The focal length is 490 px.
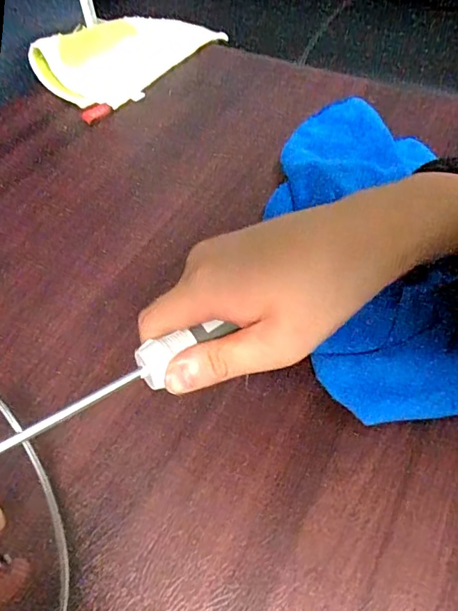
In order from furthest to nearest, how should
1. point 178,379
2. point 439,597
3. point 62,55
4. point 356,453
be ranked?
point 62,55 > point 356,453 > point 439,597 > point 178,379

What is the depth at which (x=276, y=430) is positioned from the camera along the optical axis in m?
0.304

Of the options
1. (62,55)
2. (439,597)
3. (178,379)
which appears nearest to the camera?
(178,379)

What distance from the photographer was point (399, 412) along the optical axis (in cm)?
29.7

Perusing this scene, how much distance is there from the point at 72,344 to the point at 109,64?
1.397 feet

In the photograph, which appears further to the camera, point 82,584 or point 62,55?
point 62,55

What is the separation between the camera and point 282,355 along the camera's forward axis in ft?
0.698

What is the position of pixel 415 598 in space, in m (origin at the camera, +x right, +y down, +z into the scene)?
(0.095, 0.149, 0.249)

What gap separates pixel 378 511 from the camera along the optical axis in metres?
0.274

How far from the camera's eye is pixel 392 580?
254 millimetres

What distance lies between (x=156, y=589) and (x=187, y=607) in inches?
0.74

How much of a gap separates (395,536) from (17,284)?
33.5 cm

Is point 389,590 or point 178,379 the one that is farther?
point 389,590

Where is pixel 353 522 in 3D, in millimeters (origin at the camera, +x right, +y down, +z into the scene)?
(69, 121, 271)

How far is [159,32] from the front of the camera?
2.199 feet

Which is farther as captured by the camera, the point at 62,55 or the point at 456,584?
the point at 62,55

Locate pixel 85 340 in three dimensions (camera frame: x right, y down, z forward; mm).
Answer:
(-104, 25, 354)

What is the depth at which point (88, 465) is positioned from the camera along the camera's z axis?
0.298 m

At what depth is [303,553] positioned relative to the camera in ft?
0.867

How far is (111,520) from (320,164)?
1.036 ft

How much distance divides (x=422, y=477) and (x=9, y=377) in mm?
275

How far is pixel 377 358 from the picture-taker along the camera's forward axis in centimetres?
29.7

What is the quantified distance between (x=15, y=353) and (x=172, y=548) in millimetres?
178
